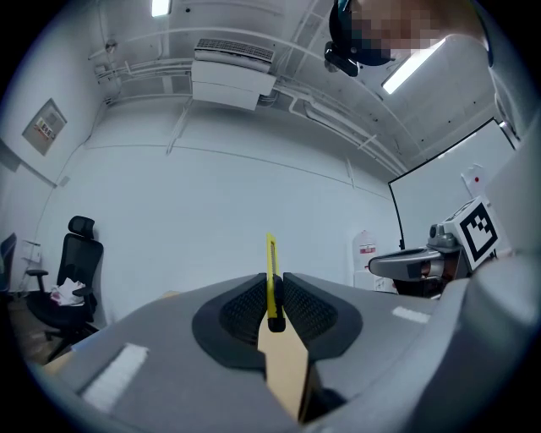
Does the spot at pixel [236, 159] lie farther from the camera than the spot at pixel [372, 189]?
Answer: No.
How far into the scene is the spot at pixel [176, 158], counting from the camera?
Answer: The range from the camera to the spot at pixel [176, 158] is 101.4 centimeters.
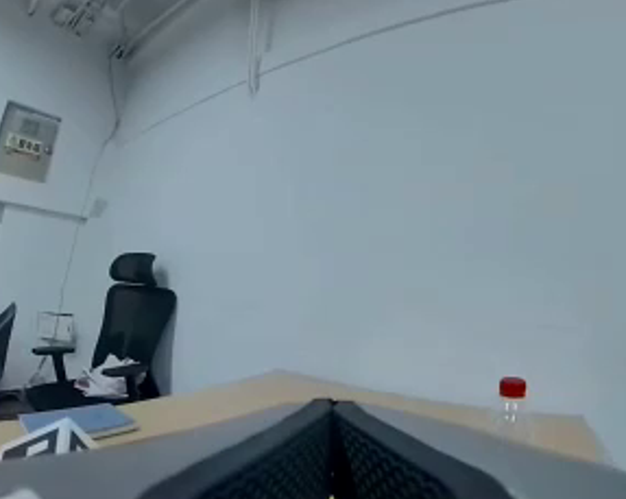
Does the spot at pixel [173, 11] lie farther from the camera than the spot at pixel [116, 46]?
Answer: No.
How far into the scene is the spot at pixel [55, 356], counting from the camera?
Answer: The range from the camera to the spot at pixel [55, 356] is 138.2 centimeters.
